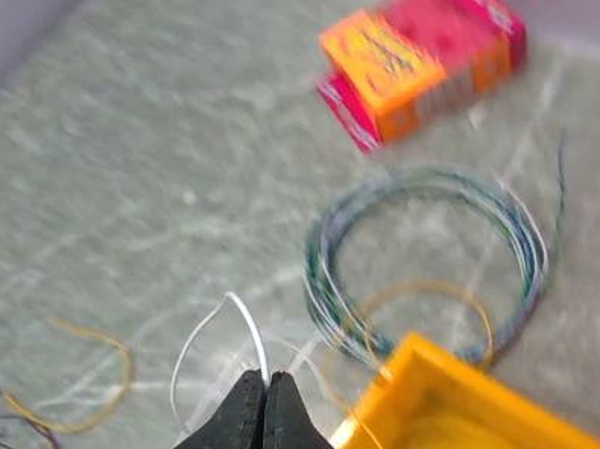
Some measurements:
How much distance separates the camera from the sponge box seen at (409, 58)? Tell me briefly. Answer: The sponge box seen at (409, 58) sits about 47.6 cm away.
How much distance separates the camera from the yellow bin seen at (453, 430)? Tell me briefly. Answer: The yellow bin seen at (453, 430) sits about 38.8 cm away.
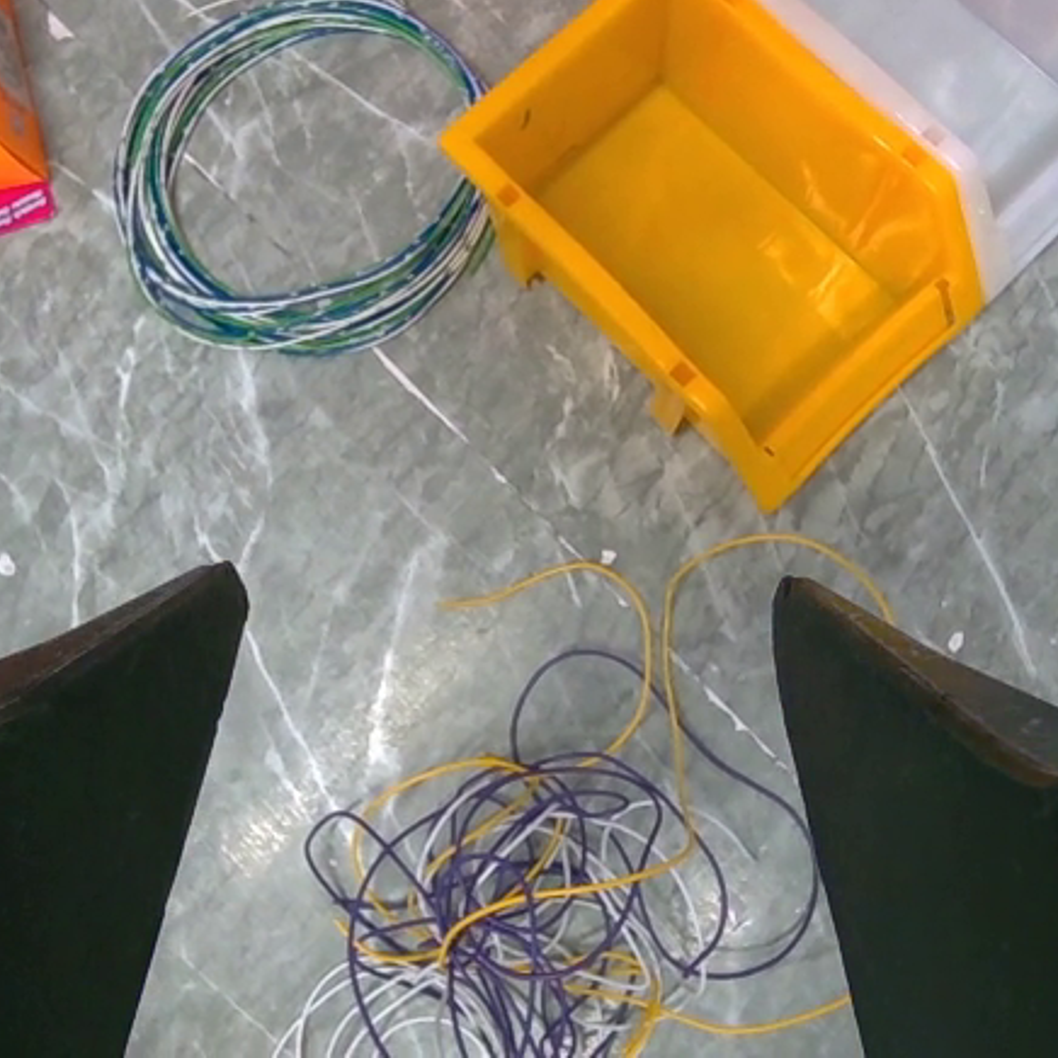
How much distance separates the camera from the translucent white bin seen at (1020, 25)? Tell me briefly. Answer: The translucent white bin seen at (1020, 25) sits about 40.0 cm away.
How much distance separates the camera from the yellow bin seen at (763, 239)? Tell me briefly. Answer: The yellow bin seen at (763, 239) sits about 40.6 cm away.
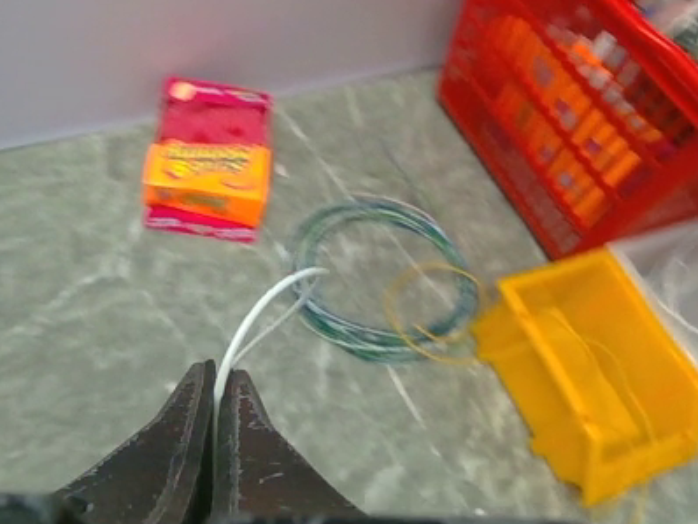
How much distance separates the camera from the yellow bin seen at (609, 393)? Tell me briefly. Answer: The yellow bin seen at (609, 393) sits about 60.1 cm away.
How much distance separates the camera from the basket seen at (609, 139)? Tell me briefly. Answer: The basket seen at (609, 139) sits about 54.8 cm away.
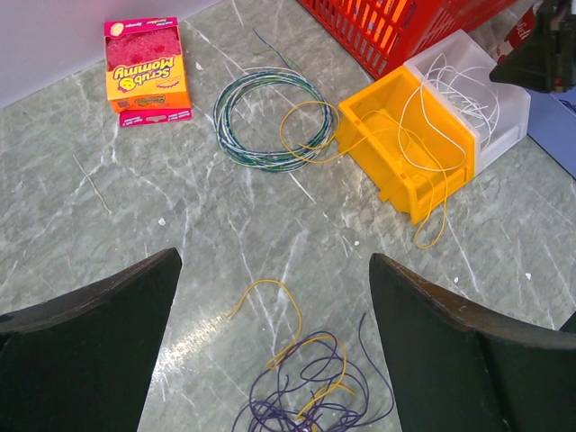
How much distance separates the camera from the basket seen at (382, 31)? Tell me briefly. Answer: The basket seen at (382, 31) sits about 47.5 cm away.
How much distance separates the camera from the white bin seen at (463, 53)? Tell me briefly. Answer: The white bin seen at (463, 53) sits about 51.6 cm away.
